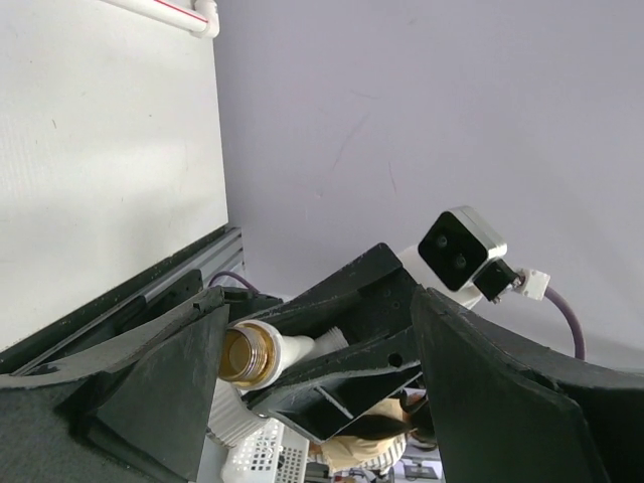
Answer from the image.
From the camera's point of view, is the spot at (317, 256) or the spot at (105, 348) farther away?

spot at (317, 256)

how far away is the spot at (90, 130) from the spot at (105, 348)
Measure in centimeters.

36.2

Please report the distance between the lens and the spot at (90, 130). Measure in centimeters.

37.3

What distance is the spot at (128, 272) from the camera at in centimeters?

43.5

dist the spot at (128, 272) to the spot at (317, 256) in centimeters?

39.7

